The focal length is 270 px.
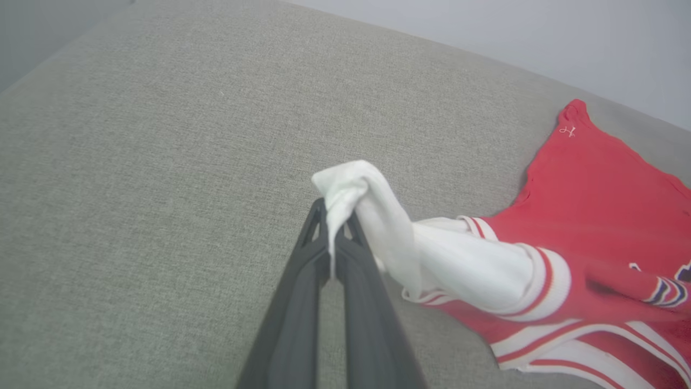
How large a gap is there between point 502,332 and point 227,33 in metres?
0.388

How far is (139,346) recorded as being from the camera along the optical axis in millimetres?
133

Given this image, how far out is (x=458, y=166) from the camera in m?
0.239

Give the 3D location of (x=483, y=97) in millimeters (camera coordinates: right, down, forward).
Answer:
(167, -105, 315)

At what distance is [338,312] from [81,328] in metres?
0.139

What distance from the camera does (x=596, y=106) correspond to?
1.229ft

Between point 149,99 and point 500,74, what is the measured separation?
1.376 feet

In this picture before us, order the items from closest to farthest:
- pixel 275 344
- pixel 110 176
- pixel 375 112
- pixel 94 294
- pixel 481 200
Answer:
pixel 275 344
pixel 94 294
pixel 110 176
pixel 481 200
pixel 375 112

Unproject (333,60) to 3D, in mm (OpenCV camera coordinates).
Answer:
(-13, -143, 304)

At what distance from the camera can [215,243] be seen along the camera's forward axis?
0.167 m

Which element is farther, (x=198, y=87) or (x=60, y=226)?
(x=198, y=87)

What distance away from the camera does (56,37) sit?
427 mm

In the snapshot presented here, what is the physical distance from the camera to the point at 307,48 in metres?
0.311

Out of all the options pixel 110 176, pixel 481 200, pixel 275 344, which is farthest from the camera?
pixel 481 200

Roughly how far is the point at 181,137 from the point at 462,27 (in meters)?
0.573

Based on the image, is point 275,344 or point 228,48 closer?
point 275,344

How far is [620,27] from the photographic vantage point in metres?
0.482

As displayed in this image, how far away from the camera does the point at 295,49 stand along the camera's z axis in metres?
0.305

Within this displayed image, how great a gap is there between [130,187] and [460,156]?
26.5cm

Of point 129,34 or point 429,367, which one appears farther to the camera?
point 129,34

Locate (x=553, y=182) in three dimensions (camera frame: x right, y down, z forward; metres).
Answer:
(0.206, -0.003, 0.256)

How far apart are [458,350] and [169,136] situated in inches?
10.12

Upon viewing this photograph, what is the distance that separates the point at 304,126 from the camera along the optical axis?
23.4 centimetres
